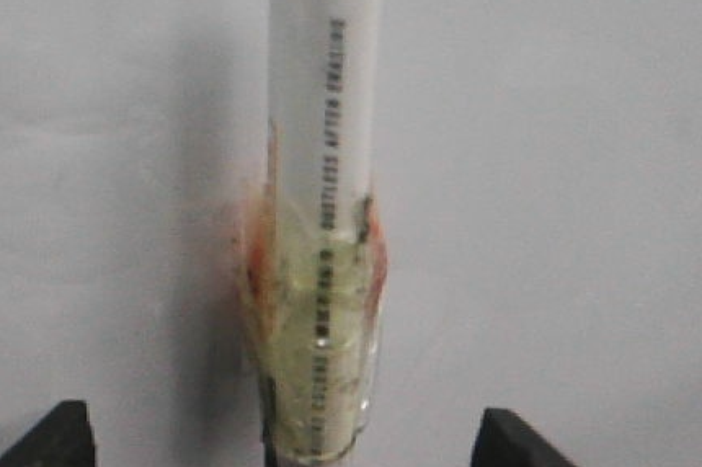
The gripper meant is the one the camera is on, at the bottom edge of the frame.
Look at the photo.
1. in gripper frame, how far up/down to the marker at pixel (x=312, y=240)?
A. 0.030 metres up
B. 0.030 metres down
A.
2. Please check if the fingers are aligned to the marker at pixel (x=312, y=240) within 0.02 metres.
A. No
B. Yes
A.
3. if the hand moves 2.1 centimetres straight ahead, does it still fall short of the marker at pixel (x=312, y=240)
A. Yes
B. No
B.
